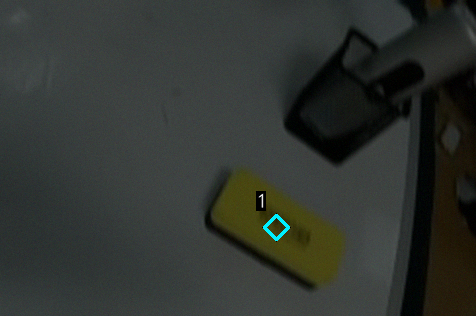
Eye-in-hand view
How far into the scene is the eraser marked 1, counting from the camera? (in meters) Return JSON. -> {"estimate_m": 0.312}
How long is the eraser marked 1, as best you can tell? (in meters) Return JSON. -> {"estimate_m": 0.114}
